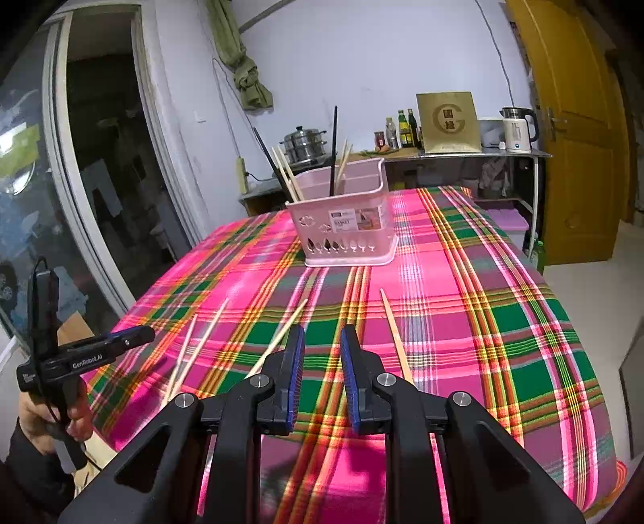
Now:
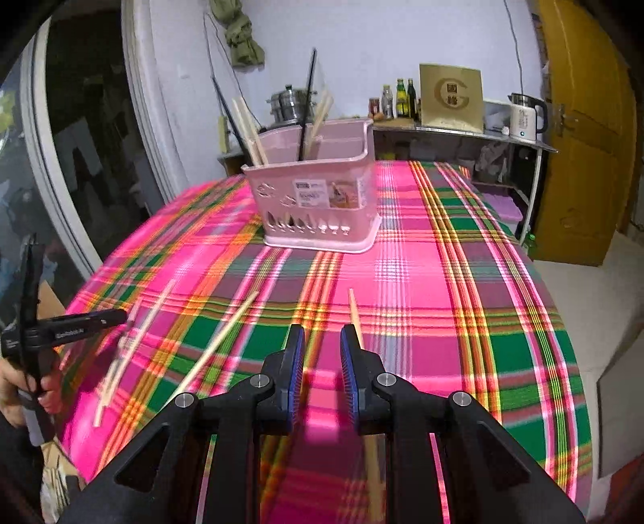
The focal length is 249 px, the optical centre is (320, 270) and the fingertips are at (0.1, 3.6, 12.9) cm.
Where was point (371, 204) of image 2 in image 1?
[389, 227]
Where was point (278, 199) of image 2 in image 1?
[317, 227]
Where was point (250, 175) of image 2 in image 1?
[292, 209]
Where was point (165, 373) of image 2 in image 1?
[233, 367]
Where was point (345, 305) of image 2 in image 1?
[378, 306]
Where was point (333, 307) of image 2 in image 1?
[368, 309]
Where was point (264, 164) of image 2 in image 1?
[301, 200]
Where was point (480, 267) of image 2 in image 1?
[480, 264]
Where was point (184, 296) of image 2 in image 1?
[241, 309]
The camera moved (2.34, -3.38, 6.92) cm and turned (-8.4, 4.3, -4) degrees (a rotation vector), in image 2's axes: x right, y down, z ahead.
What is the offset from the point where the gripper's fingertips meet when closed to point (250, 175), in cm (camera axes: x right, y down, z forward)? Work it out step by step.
In image 1: (292, 209)
Lens distortion: too large to triangulate
Depth ≈ 26.6 cm
Right of the camera ≈ -8.1 cm
Down from the camera ≈ -11.0 cm
Offset = (right, down, depth) − fingertips = (-8.1, -11.0, 26.6) − (0.1, 3.6, 12.9) = (-8.2, -14.6, 13.7) cm
Would closing now pinch that exact spot? no
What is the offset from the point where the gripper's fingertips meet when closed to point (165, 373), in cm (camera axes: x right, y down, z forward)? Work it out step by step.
In image 1: (233, 367)
Lens distortion: too large to triangulate
Depth ≈ 18.5 cm
Right of the camera ≈ -14.6 cm
Down from the camera ≈ 9.7 cm
Offset = (right, down, depth) − fingertips = (-14.6, 9.7, 18.5) − (0.1, 3.6, 12.9) = (-14.7, 6.1, 5.6) cm
Would closing now pinch that exact spot? no
